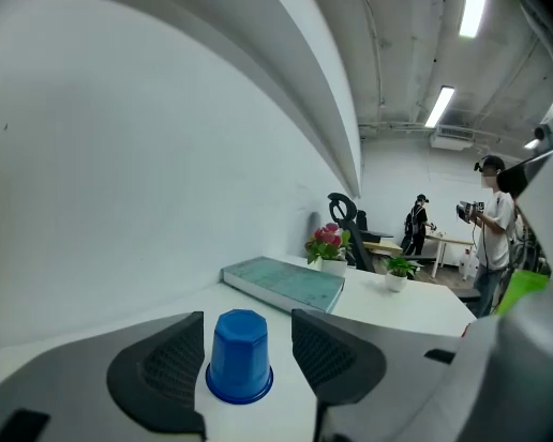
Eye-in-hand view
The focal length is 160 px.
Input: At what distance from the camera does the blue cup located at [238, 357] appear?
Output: 10.1 cm.
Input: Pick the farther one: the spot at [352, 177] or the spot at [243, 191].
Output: The spot at [352, 177].
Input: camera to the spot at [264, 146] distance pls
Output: 47.4 cm.
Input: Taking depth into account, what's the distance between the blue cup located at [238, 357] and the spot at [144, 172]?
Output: 27.6 cm.
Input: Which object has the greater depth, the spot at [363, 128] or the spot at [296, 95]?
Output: The spot at [363, 128].
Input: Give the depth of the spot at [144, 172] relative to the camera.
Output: 19.8 cm.
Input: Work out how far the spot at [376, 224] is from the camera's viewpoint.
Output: 389.2 cm.
